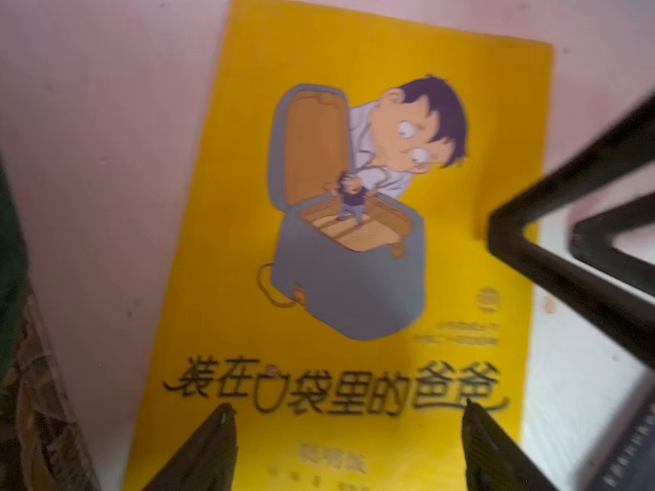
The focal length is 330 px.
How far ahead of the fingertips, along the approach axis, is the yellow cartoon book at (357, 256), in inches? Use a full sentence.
The yellow cartoon book at (357, 256) lies ahead of the gripper tips, along the gripper axis, by 2.3 in.

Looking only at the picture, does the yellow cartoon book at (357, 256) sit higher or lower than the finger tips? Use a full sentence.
In the picture, the yellow cartoon book at (357, 256) appears higher than the finger tips.

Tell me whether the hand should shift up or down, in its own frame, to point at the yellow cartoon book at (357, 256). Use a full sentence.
In the end effector's frame, pointing straight at the yellow cartoon book at (357, 256) requires the gripper to move up.

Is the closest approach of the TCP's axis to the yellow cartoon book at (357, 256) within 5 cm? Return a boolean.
True

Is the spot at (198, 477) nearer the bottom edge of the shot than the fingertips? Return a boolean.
True.

